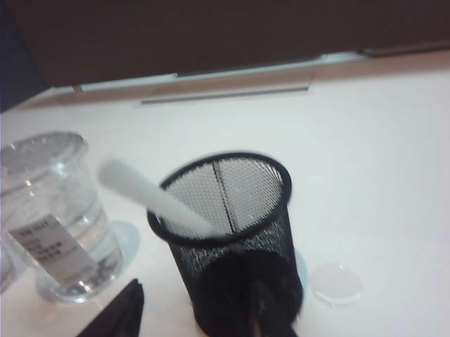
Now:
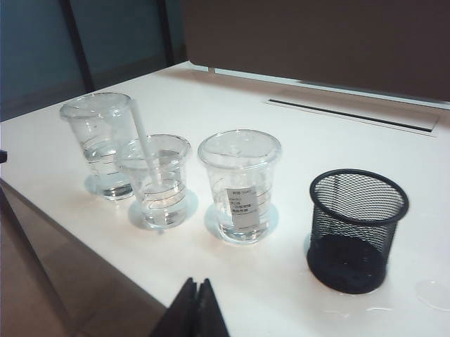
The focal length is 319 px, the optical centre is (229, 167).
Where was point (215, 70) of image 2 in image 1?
[82, 88]
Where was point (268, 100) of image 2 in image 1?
[141, 102]
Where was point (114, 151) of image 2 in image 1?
out of view
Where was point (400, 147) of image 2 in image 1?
[279, 113]
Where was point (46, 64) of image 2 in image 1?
out of view
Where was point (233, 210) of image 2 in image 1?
[40, 259]
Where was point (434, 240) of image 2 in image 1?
[326, 207]
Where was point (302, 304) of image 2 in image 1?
out of view
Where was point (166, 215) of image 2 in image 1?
out of view
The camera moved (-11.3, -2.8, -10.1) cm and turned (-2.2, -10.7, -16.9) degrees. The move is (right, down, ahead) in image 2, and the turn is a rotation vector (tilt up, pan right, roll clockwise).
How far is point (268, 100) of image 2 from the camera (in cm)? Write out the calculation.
Same point in image 1: (141, 102)
Lens distortion: small
Without the rotation = (141, 102) rotated by (2.2, 10.7, 16.9) degrees = (225, 77)
Parallax in x = 225 − 268 = -43 px
Pixels from centre = 225 − 229 = -4 px
Depth = (focal length × move right − pixels from centre × move ahead) ÷ parallax = (319 × (-11.3) − (-4) × (-10.1)) ÷ (-43) = (-3604.7 − 40.4) ÷ (-43) = -3645.1 ÷ (-43) = 84.8 cm
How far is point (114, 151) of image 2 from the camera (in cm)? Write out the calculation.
Same point in image 1: out of view, so can't triangulate
Estimated depth ≈ 45.7 cm
